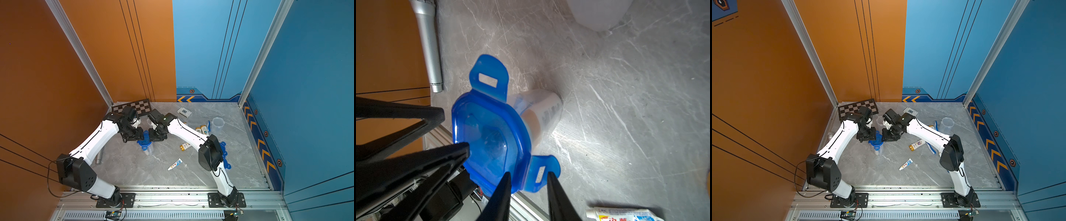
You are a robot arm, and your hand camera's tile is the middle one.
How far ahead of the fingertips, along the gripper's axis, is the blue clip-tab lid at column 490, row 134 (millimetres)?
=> 13 millimetres
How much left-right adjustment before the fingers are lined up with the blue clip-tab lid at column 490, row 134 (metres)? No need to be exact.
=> 0.03 metres to the left
